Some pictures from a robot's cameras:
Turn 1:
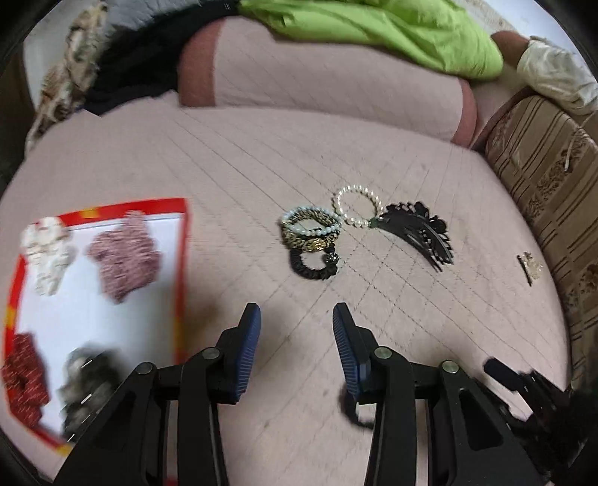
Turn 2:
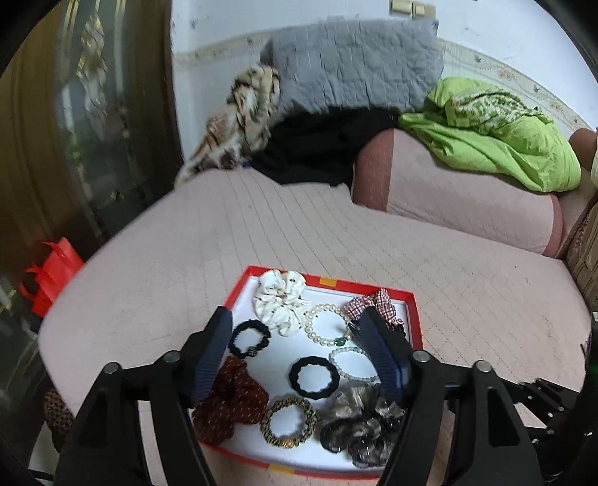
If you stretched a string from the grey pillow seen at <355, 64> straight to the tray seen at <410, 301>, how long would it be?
66.9 centimeters
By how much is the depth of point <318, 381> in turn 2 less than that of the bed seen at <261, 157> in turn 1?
7.0 centimeters
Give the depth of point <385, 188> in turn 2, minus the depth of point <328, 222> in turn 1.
31.7 centimeters
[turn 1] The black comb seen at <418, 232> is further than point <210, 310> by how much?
6.4 centimeters
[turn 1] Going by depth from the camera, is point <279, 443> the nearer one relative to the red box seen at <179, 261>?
yes
